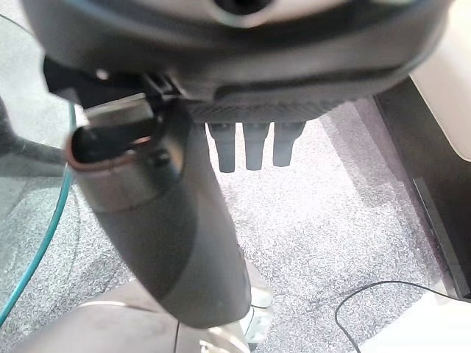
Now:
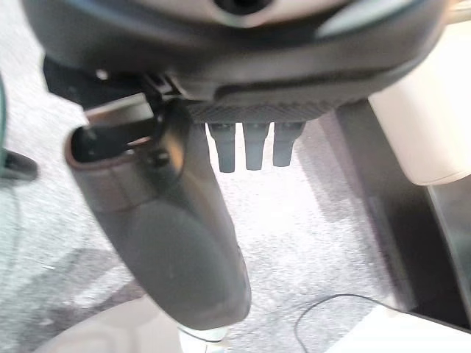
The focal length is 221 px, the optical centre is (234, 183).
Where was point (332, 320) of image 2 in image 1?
[377, 306]
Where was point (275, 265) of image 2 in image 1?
[314, 252]
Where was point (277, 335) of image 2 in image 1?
[320, 320]
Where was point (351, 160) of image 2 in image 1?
[391, 142]
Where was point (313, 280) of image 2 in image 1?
[355, 266]
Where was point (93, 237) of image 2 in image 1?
hidden
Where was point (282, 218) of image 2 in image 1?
[319, 205]
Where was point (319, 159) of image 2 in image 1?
[356, 143]
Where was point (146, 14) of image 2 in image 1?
on the gripper
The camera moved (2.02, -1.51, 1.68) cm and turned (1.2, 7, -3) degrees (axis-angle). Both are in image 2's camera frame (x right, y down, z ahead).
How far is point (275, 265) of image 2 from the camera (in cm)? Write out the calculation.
Match in image 1: (314, 252)
Lens distortion: small
With the camera's turn undone = (314, 252) rotated by (-1.2, -7, 3) degrees = (281, 258)
Parallax in y = 258 - 265 = -7 px, too small to triangulate
Depth: about 59.8 cm
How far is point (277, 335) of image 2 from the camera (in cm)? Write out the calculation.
Match in image 1: (320, 320)
Lens distortion: small
With the camera's turn undone = (320, 320) rotated by (-1.2, -7, 3) degrees = (284, 325)
Parallax in y = 325 - 335 = -10 px
Pixels from centre = 325 - 183 = 142 px
Depth = (focal length * move down - pixels from centre * move ahead) / parallax = (221 * (-1.51) - 142 * 1.68) / (-10) = (-333.71 - 238.56) / (-10) = -572.27 / (-10) = 57.2 cm
